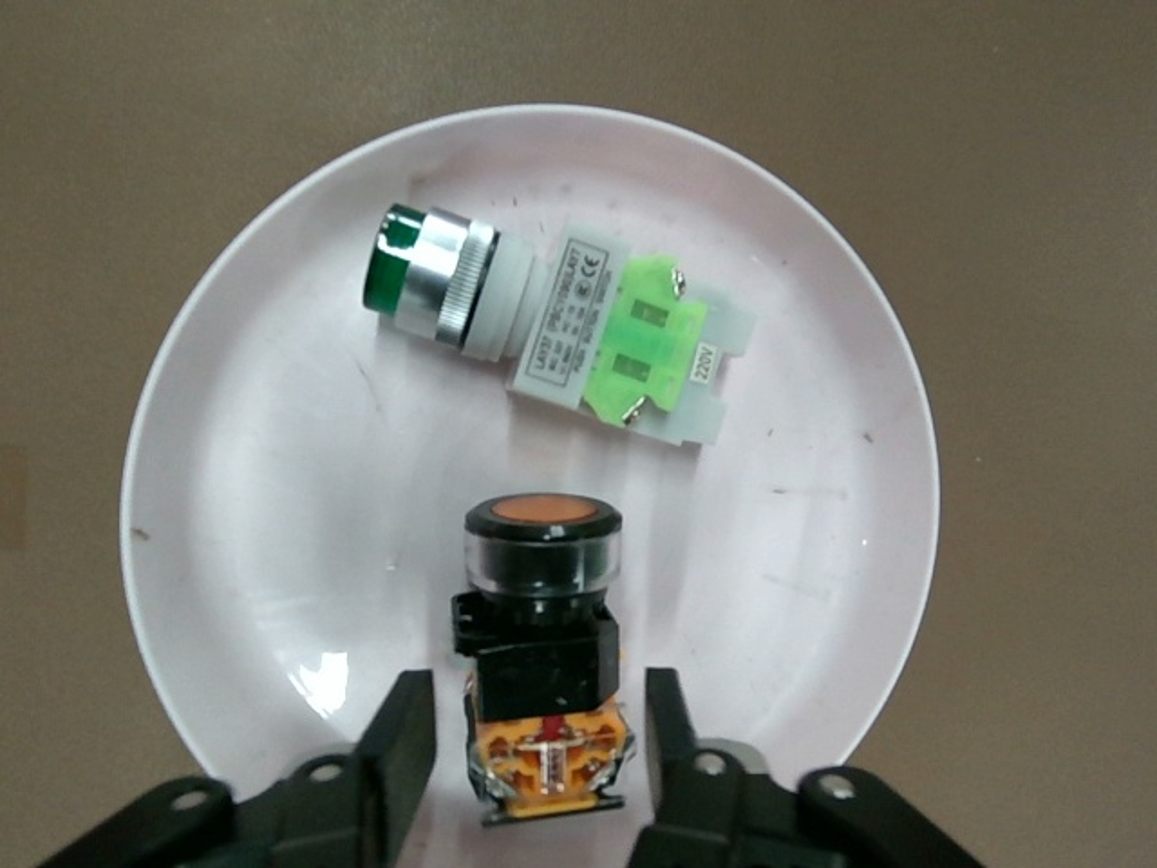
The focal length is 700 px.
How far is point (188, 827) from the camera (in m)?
0.100
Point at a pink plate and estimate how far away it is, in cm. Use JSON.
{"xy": [217, 452], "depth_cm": 15.5}
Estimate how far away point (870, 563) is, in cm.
18.6
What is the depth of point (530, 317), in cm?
14.4
